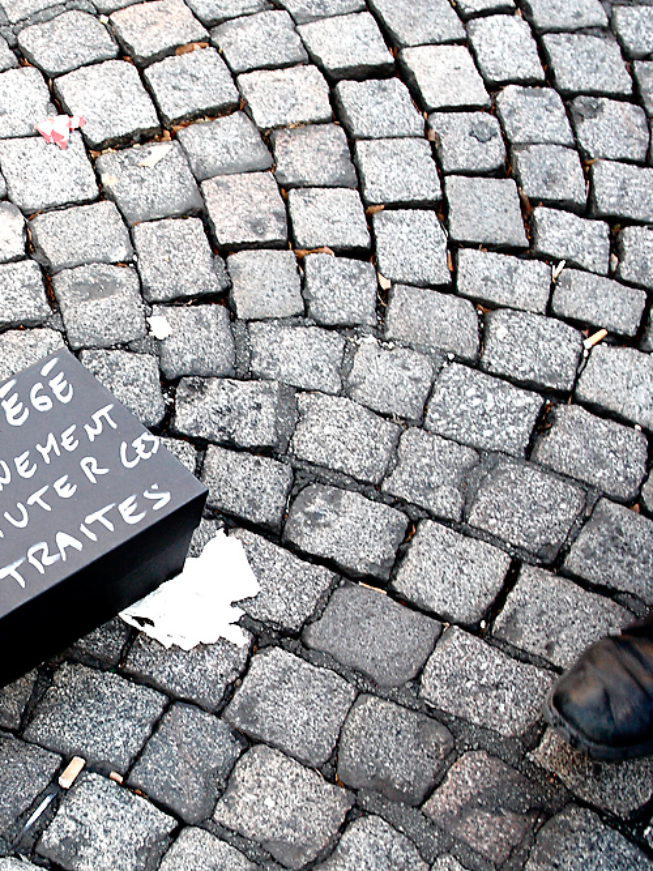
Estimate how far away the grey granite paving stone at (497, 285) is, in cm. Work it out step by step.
Edge pixels: (456, 271), (549, 288)
Actual size ≈ 26.5 cm
Size in pixels = √((549 - 456)² + (288 - 271)²) = 95 px
Focal length ≈ 1180 px
Distance = focal length × actual size / size in pixels = 1180 × 26.5 / 95 = 329.2 cm
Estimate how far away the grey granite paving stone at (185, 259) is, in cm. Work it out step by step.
Edge pixels: (140, 275), (220, 261)
Actual size ≈ 22.2 cm
Size in pixels = √((220 - 140)² + (275 - 261)²) = 81 px
Distance = focal length × actual size / size in pixels = 1180 × 22.2 / 81 = 323.4 cm
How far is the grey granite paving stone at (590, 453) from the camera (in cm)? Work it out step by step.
Edge pixels: (544, 435), (644, 476)
Actual size ≈ 27.7 cm
Size in pixels = √((644 - 544)² + (476 - 435)²) = 108 px
Distance = focal length × actual size / size in pixels = 1180 × 27.7 / 108 = 302.6 cm
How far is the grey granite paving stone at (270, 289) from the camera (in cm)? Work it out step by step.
Edge pixels: (231, 280), (301, 280)
Actual size ≈ 19.0 cm
Size in pixels = 301 - 231 = 70 px
Distance = focal length × actual size / size in pixels = 1180 × 19.0 / 70 = 320.3 cm
